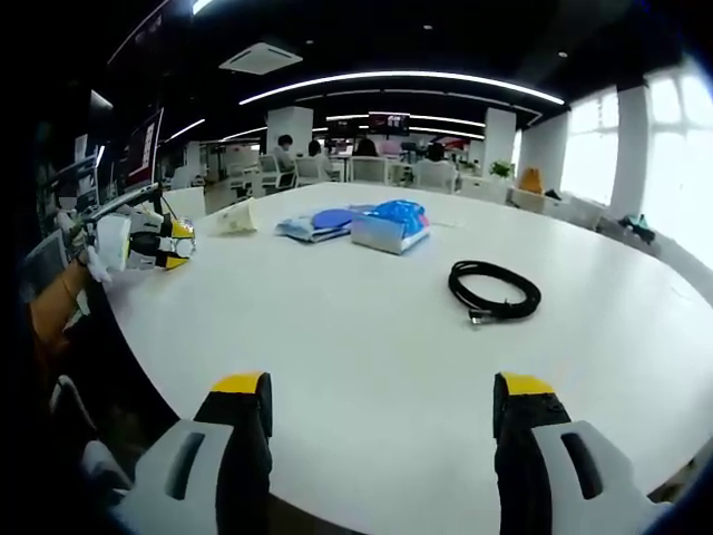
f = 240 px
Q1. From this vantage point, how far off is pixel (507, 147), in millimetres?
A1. 4418 millimetres

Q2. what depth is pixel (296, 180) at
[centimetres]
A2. 358.7 centimetres

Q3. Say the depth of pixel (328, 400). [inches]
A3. 6.0 inches

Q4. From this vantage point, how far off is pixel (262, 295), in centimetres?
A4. 26.3 centimetres

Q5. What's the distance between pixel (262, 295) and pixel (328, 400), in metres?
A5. 0.165 metres

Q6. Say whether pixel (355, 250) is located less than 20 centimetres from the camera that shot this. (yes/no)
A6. no

